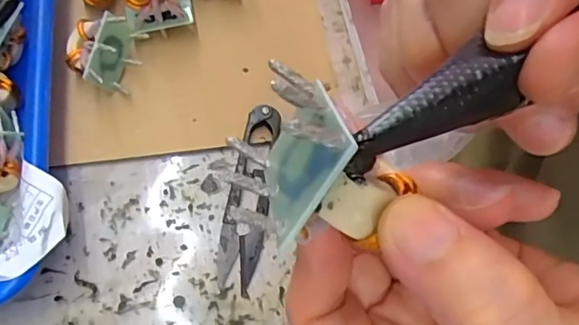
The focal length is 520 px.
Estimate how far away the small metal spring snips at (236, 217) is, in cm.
28.4
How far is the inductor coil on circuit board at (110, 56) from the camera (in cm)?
29.8
